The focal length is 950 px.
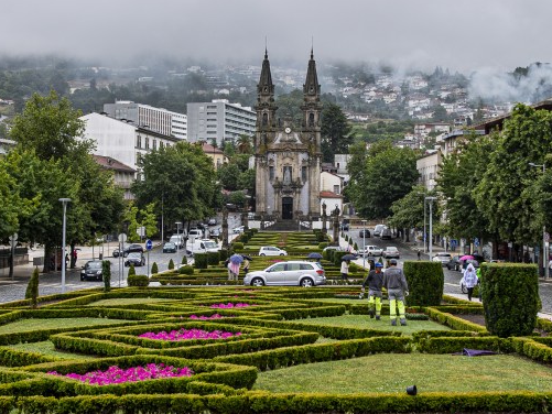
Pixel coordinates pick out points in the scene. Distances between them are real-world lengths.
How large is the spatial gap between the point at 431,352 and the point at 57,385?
8.60 metres

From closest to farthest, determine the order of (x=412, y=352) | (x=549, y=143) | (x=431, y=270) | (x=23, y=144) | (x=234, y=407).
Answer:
(x=234, y=407) < (x=412, y=352) < (x=431, y=270) < (x=549, y=143) < (x=23, y=144)

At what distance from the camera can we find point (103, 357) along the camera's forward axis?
66.1 ft

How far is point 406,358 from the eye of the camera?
20.0 meters

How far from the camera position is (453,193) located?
70.0 meters

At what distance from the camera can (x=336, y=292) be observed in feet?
121

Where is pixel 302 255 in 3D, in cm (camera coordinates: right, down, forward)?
(185, 340, 6591)

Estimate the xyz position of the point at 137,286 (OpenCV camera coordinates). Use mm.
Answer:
(-5733, 3315, 40124)

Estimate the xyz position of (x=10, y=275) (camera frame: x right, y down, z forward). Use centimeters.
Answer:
(-1600, 416, 5910)

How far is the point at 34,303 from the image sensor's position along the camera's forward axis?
1237 inches

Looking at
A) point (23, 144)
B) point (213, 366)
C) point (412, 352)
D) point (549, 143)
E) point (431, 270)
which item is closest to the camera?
point (213, 366)

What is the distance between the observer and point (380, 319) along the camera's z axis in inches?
1086

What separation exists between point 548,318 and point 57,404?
19.4 m

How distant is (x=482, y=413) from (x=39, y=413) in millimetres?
6476

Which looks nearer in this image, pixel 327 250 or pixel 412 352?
pixel 412 352

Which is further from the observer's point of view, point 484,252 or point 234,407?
point 484,252

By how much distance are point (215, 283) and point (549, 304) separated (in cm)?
1539

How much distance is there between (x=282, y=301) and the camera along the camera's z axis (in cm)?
3209

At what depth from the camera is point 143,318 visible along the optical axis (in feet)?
90.5

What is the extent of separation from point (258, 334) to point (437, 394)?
29.4ft

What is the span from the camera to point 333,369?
60.7ft

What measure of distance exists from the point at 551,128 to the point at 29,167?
3233cm

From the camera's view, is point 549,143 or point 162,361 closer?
point 162,361
